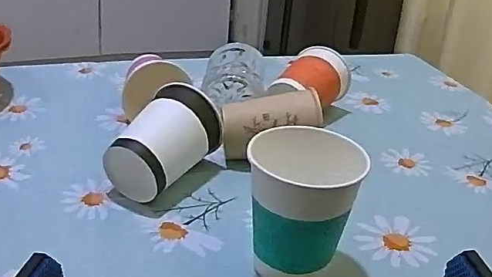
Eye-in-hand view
Length of the teal-banded cup @ (316, 163) (longest side)? No need to be exact. Answer in a sentence. Judging from the image, the teal-banded cup @ (316, 163) is about 108 mm long.
How wide does the hand have to open to take the teal-banded cup @ (316, 163)? No need to be exact. Answer in a sentence. The real width of the teal-banded cup @ (316, 163) is roughly 61 mm.
Quick check: how far is the brown paper cup @ (247, 119) from the orange-sleeved cup @ (321, 70)? No need to be exact. Reply in plain English. Straight-line distance, the brown paper cup @ (247, 119) to the orange-sleeved cup @ (321, 70): 140 mm.
